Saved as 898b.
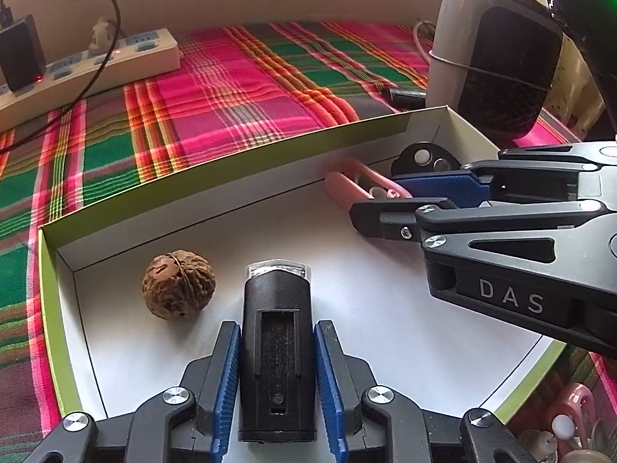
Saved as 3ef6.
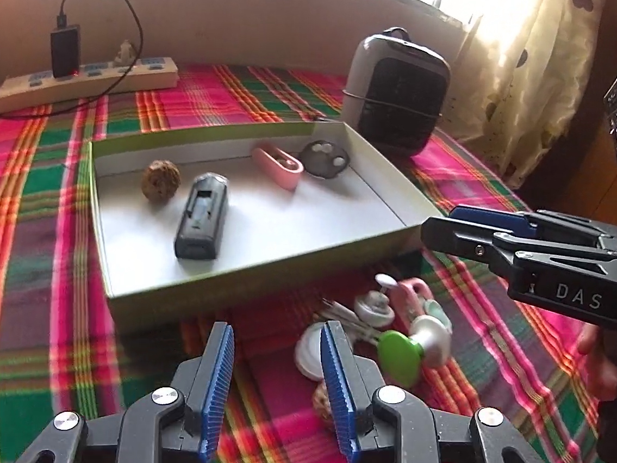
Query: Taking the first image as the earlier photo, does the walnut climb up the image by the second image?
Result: yes
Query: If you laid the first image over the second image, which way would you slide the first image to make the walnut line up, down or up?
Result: up
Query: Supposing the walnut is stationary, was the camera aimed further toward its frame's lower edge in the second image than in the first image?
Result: yes
